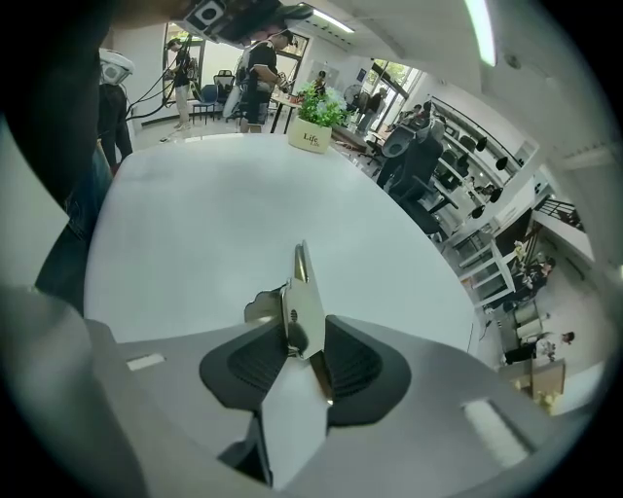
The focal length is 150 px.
Prompt: Do you see a cream plant pot anywhere? Write 1 for yes and 0 for no.
Response: 1

Prompt: How far back from the lens is the table at (196, 225)? Answer in millimetres.
Response: 165 mm.

Prompt: Camera-to-pixel (357, 303) range? Answer in millimetres.
Response: 172 mm.

